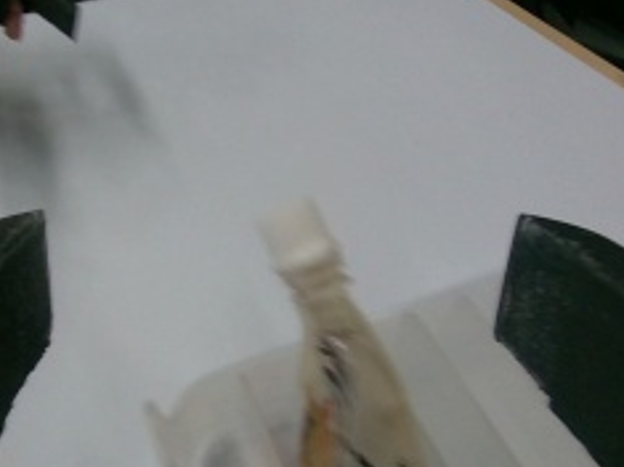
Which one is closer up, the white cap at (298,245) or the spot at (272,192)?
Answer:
The white cap at (298,245).
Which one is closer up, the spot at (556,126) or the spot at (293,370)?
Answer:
The spot at (293,370).
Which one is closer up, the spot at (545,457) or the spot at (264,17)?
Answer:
The spot at (545,457).
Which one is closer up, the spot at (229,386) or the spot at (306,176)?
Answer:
The spot at (229,386).
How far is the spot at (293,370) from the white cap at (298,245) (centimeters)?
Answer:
Approximately 11.5 centimetres.
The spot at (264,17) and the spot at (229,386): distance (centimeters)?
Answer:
Approximately 41.9 centimetres.
